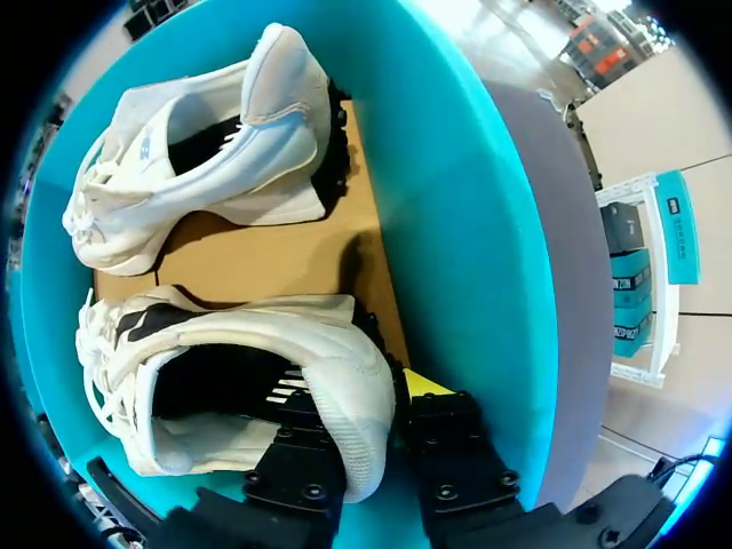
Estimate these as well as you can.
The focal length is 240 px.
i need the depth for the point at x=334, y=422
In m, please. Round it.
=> 0.06 meters
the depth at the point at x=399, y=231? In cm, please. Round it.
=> 13 centimeters
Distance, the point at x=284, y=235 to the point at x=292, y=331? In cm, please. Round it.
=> 11 centimeters
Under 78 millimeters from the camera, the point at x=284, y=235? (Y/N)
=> N
